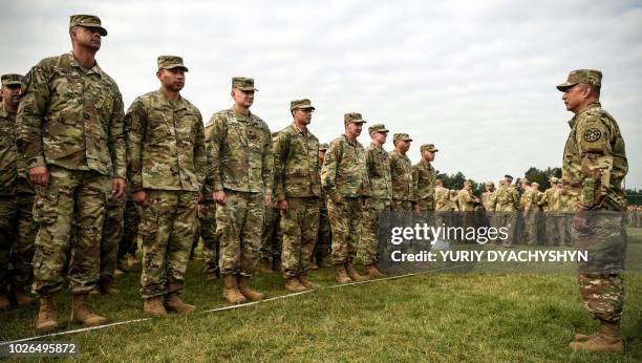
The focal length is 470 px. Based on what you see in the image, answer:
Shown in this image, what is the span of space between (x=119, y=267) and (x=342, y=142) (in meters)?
4.50

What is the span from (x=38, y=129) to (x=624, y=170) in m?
5.40

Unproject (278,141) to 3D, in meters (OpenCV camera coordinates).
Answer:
(-0.67, -0.63, 7.39)

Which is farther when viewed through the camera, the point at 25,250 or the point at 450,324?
the point at 25,250

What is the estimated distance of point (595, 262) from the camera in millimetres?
4129

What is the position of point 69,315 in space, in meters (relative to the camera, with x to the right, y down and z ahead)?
(-2.65, 1.41, 4.97)

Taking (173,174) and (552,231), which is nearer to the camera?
(173,174)

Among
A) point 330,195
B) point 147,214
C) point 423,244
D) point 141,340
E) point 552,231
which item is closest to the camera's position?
point 141,340

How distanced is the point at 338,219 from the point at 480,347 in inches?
159

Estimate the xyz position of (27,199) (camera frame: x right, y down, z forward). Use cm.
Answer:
(-377, 24, 604)

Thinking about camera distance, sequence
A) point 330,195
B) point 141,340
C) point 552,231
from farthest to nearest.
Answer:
point 552,231 > point 330,195 > point 141,340

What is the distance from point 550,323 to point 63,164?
5.05 m

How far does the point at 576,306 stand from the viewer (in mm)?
5543

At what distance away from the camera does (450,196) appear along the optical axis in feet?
74.3

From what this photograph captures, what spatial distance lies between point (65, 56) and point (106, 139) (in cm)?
88

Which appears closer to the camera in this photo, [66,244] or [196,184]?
[66,244]

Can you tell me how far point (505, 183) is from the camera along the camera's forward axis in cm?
1864

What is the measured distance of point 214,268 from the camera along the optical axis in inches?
313

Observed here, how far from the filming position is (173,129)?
5.27 m

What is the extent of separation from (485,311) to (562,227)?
1385 cm

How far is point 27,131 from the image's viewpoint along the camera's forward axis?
14.3ft

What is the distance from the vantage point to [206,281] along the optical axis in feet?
24.8

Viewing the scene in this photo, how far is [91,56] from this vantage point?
475 centimetres
